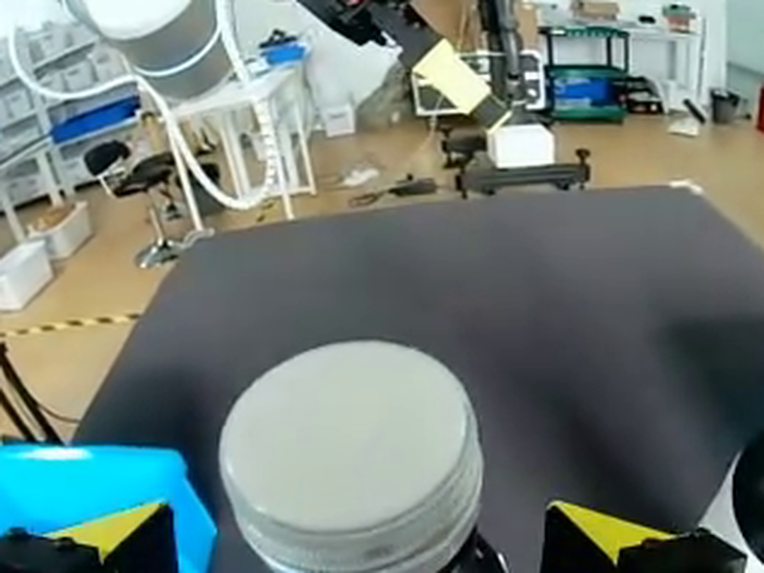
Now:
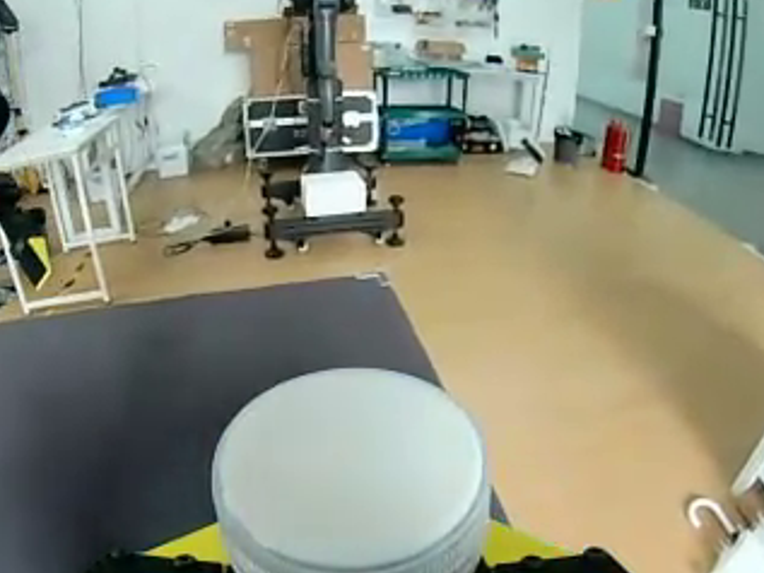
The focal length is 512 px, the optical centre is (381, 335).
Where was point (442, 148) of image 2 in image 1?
[606, 107]
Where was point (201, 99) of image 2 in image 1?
[362, 60]
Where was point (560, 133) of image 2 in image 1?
[716, 94]
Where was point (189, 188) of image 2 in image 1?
[359, 146]
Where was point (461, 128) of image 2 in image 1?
[623, 88]
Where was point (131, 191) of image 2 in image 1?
[307, 147]
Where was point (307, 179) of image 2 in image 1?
[496, 131]
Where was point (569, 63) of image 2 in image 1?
[718, 24]
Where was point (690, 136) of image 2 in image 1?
out of view
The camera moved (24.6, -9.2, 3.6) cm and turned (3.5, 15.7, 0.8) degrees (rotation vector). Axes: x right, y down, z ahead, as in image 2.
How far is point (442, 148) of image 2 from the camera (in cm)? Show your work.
In image 1: (606, 107)
Lens distortion: too large to triangulate
Depth by eye ≈ 377.4 cm
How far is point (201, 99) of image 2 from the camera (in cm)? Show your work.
In image 1: (362, 60)
Lens distortion: too large to triangulate
Depth by eye ≈ 361.2 cm
